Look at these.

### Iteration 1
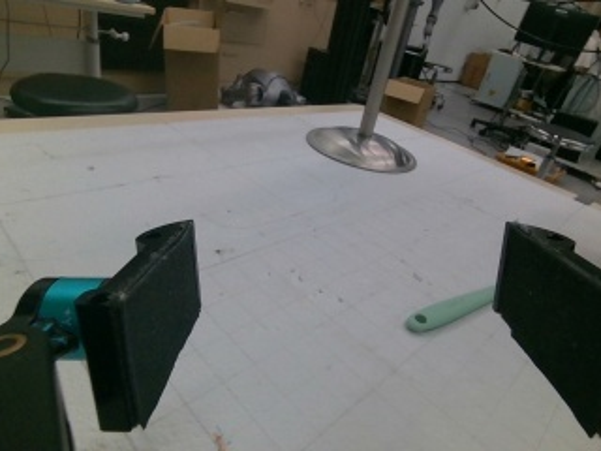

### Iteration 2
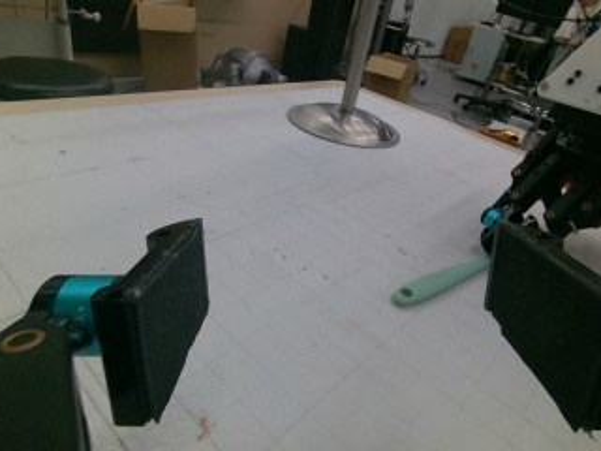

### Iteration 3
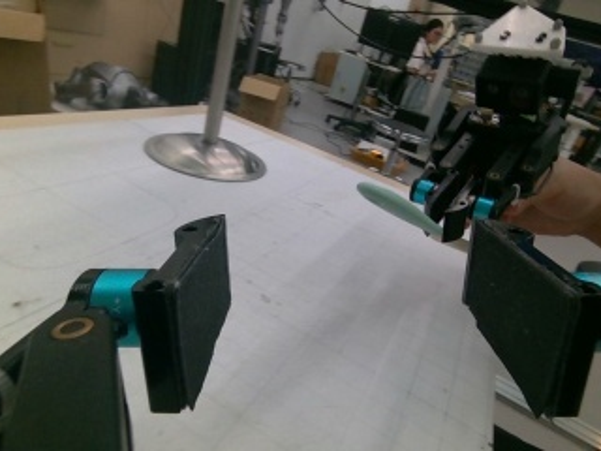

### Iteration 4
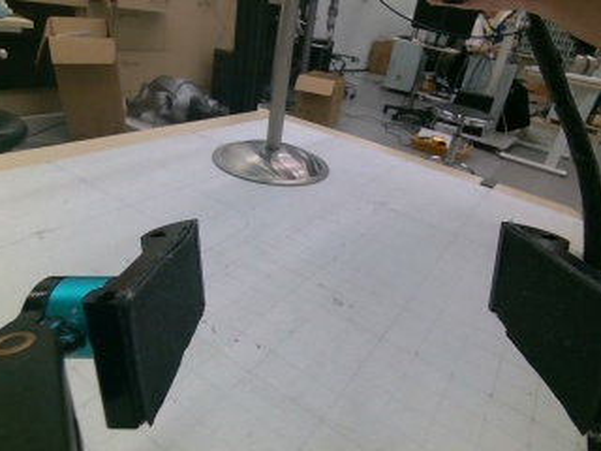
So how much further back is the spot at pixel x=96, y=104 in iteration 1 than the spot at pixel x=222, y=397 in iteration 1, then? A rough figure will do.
roughly 900 mm
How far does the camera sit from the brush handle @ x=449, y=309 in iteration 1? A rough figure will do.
roughly 270 mm
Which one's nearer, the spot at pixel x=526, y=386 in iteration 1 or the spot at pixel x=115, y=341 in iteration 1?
the spot at pixel x=115, y=341 in iteration 1
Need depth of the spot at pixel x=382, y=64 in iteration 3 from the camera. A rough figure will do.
roughly 3628 mm
